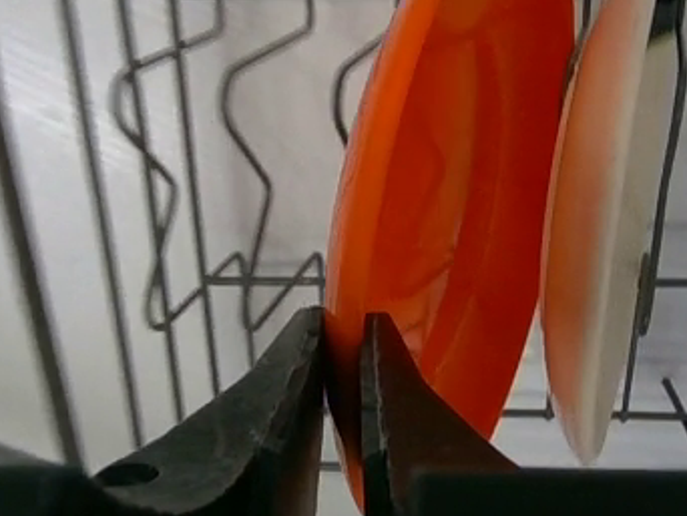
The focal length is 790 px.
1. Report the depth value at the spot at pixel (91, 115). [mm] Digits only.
305
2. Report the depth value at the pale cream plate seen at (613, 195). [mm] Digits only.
161
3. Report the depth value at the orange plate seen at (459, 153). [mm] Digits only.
200
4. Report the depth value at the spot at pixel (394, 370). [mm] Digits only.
110
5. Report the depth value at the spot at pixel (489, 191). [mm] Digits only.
215
